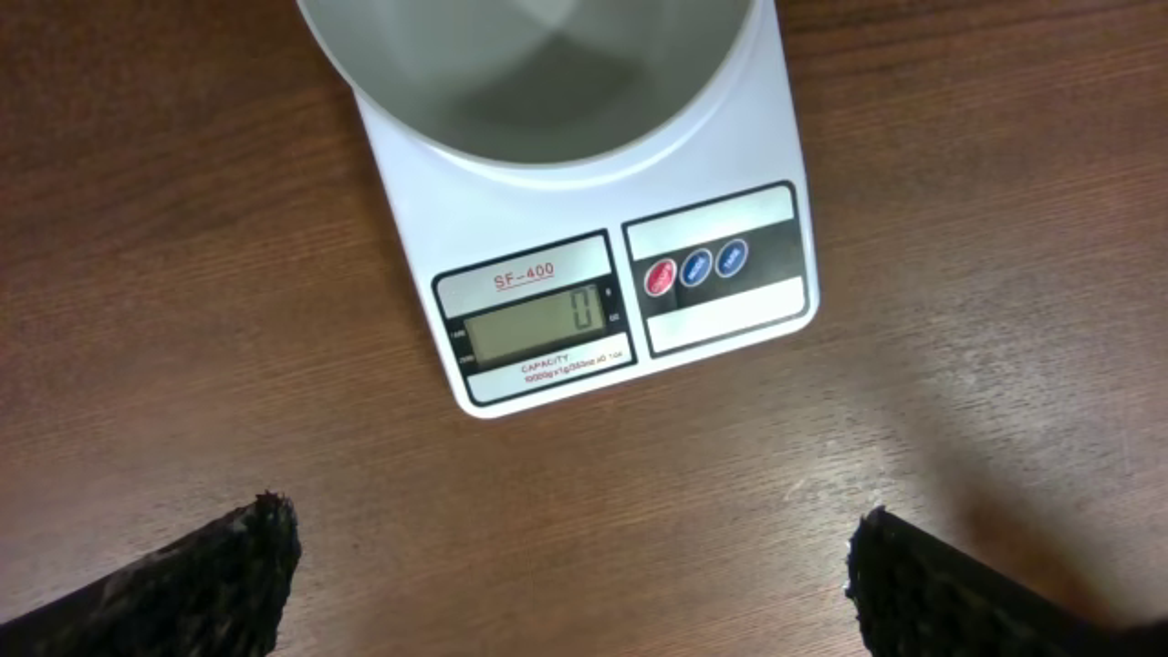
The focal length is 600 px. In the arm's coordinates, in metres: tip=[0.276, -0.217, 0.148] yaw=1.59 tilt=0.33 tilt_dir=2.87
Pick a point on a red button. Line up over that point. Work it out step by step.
Red button: pixel (663, 272)
Spot straight below the gripper: (547, 364)
Offset right in the image: about 0.045 m
Offset up in the image: about 0.036 m
Image right, in the arm's axes = (cos(yaw), sin(yaw)) = (cos(1.59), sin(1.59)) = (-0.019, 1.000)
Image up, in the arm's axes = (-sin(yaw), cos(yaw)) = (-1.000, -0.019)
Move = offset right * image right + offset up * image up = 0.045 * (-0.019, 1.000) + 0.036 * (-1.000, -0.019) = (-0.037, 0.044) m
Target = tip + move = (0.276, -0.217) + (-0.037, 0.044) = (0.239, -0.173) m
Length of the move = sqrt((-0.037)^2 + 0.044^2) = 0.057 m
Already lined up (within 0.02 m)? 0.057 >= 0.02, so no
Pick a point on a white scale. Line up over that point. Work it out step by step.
White scale: pixel (603, 280)
Spot straight below the gripper: (547, 364)
Offset right in the image: about 0.022 m
Offset up in the image: about 0.034 m
Image right, in the arm's axes = (cos(yaw), sin(yaw)) = (cos(1.59), sin(1.59)) = (-0.019, 1.000)
Image up, in the arm's axes = (-sin(yaw), cos(yaw)) = (-1.000, -0.019)
Move = offset right * image right + offset up * image up = 0.022 * (-0.019, 1.000) + 0.034 * (-1.000, -0.019) = (-0.034, 0.021) m
Target = tip + move = (0.276, -0.217) + (-0.034, 0.021) = (0.242, -0.196) m
Length of the move = sqrt((-0.034)^2 + 0.021^2) = 0.040 m
Already lined up (within 0.02 m)? 0.040 >= 0.02, so no
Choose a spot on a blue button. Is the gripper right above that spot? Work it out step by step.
Blue button: pixel (732, 256)
Spot straight below the gripper: (547, 364)
Offset right in the image: about 0.072 m
Offset up in the image: about 0.043 m
Image right, in the arm's axes = (cos(yaw), sin(yaw)) = (cos(1.59), sin(1.59)) = (-0.019, 1.000)
Image up, in the arm's axes = (-sin(yaw), cos(yaw)) = (-1.000, -0.019)
Move = offset right * image right + offset up * image up = 0.072 * (-0.019, 1.000) + 0.043 * (-1.000, -0.019) = (-0.044, 0.071) m
Target = tip + move = (0.276, -0.217) + (-0.044, 0.071) = (0.232, -0.146) m
Length of the move = sqrt((-0.044)^2 + 0.071^2) = 0.084 m
Lined up (within 0.02 m)? 0.084 >= 0.02, so no
